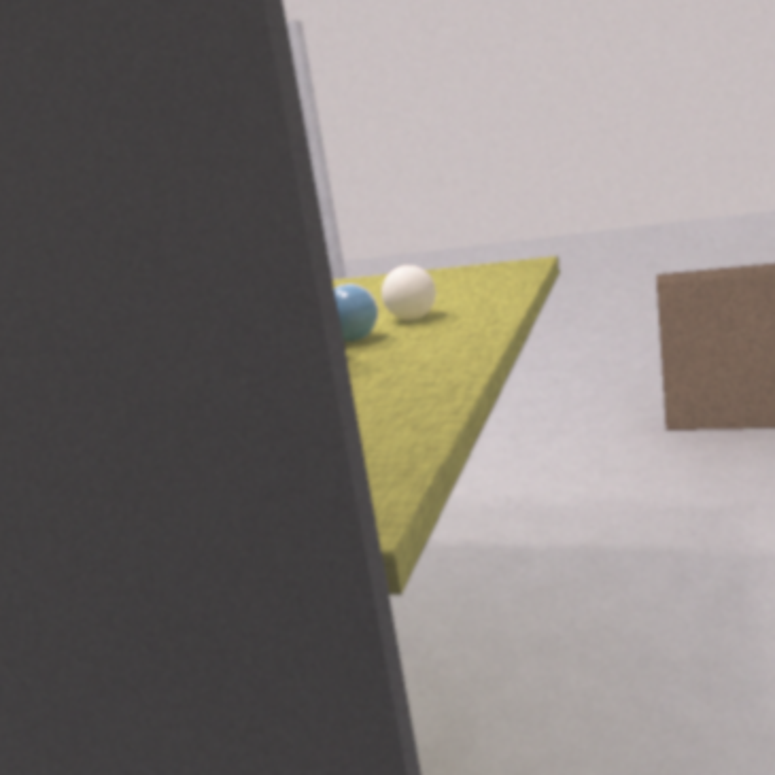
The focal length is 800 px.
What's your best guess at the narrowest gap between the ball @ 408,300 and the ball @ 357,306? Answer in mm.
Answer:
27
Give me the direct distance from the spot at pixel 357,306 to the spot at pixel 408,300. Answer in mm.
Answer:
81
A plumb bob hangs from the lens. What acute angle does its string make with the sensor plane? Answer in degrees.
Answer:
18
